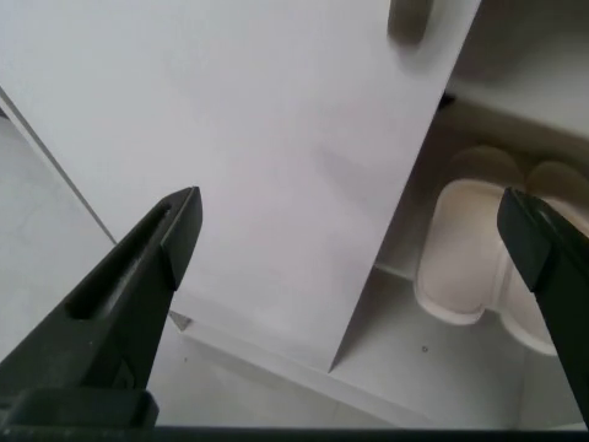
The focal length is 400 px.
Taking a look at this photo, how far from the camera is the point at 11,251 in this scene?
76.1cm

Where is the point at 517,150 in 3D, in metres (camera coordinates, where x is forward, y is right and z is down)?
(0.438, 0.254, -0.081)

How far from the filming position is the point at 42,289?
2.359 feet

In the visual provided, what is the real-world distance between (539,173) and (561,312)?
367mm

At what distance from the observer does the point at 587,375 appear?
81 millimetres

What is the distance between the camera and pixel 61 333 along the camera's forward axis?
7.4 centimetres

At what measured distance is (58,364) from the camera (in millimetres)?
68

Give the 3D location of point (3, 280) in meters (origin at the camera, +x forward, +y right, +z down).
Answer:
(0.730, -0.500, 0.103)

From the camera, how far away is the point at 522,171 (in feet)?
1.399

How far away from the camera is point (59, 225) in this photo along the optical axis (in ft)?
2.579

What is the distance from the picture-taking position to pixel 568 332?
0.088m
